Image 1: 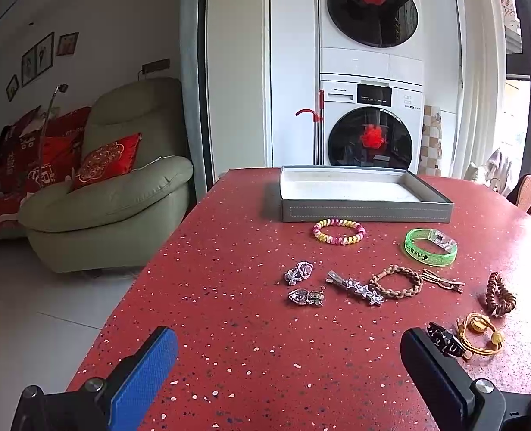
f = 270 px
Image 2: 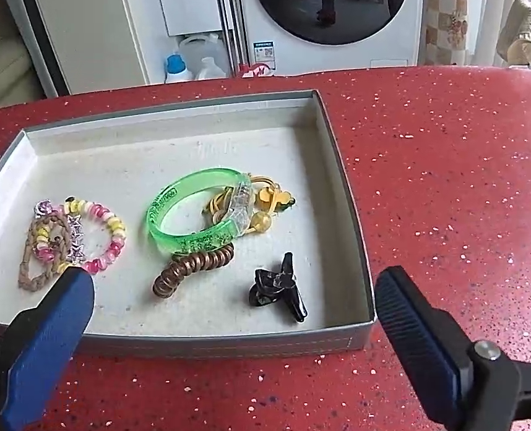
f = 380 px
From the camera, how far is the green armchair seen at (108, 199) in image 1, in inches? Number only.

38.8

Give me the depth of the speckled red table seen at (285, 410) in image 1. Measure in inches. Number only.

5.6

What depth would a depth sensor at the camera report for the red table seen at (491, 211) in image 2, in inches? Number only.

9.9

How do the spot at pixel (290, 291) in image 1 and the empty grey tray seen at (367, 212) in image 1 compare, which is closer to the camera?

spot at pixel (290, 291) in image 1

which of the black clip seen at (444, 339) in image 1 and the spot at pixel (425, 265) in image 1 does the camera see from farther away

spot at pixel (425, 265) in image 1

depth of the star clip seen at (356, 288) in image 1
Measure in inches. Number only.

9.5

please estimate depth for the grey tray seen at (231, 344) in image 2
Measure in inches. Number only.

7.1

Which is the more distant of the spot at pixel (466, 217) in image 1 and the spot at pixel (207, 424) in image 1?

spot at pixel (466, 217) in image 1

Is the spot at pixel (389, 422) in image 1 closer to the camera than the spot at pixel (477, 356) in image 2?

Nope

